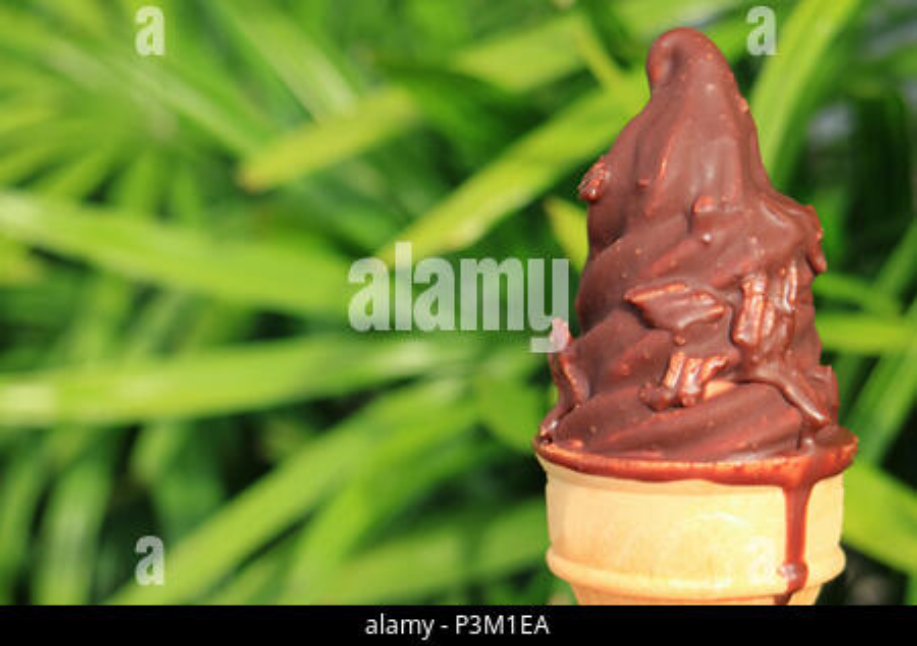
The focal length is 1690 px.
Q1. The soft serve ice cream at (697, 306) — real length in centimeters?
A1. 10.6

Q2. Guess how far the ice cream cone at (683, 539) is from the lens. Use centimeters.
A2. 30.9

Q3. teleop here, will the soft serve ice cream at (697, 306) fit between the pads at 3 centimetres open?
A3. no

